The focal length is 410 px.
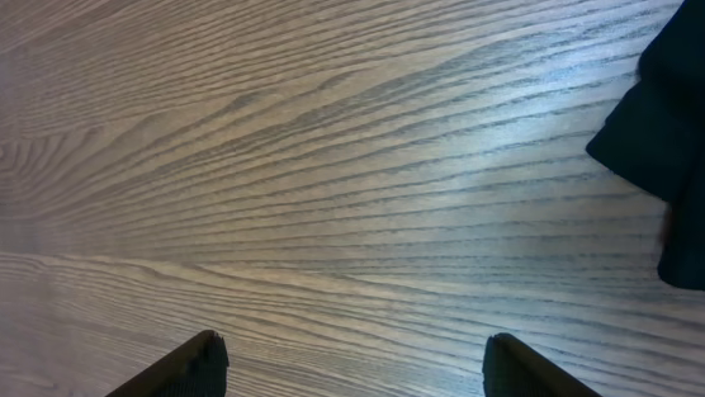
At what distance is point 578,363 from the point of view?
0.20 meters

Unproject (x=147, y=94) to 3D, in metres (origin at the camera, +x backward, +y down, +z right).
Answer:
(-0.318, -0.080, -0.158)

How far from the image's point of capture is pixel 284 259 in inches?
10.93

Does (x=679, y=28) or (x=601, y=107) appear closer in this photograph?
(x=679, y=28)

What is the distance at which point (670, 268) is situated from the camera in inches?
6.19

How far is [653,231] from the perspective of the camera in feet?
0.57

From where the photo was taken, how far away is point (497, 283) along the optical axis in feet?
0.69

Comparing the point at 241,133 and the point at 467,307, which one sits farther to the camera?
the point at 241,133

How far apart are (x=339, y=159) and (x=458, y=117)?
74 millimetres

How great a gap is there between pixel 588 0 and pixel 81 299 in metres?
0.50

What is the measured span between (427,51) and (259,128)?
12.0 centimetres

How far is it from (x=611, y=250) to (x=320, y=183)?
157 millimetres

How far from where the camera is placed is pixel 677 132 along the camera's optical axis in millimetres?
153

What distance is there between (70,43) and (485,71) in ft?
1.17

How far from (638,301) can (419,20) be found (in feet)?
0.55

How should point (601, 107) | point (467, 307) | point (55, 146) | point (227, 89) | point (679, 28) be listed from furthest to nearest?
point (55, 146) → point (227, 89) → point (467, 307) → point (601, 107) → point (679, 28)

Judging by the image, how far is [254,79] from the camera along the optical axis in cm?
26.4

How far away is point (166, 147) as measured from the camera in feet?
1.04

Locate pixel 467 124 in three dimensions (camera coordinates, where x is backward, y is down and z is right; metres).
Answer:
(-0.204, -0.036, 0.057)

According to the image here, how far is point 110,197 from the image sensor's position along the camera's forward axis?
367mm

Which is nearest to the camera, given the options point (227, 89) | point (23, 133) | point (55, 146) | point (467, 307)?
point (467, 307)

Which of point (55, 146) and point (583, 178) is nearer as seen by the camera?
point (583, 178)

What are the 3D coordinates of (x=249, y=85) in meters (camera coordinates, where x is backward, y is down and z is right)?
(-0.267, -0.073, -0.067)
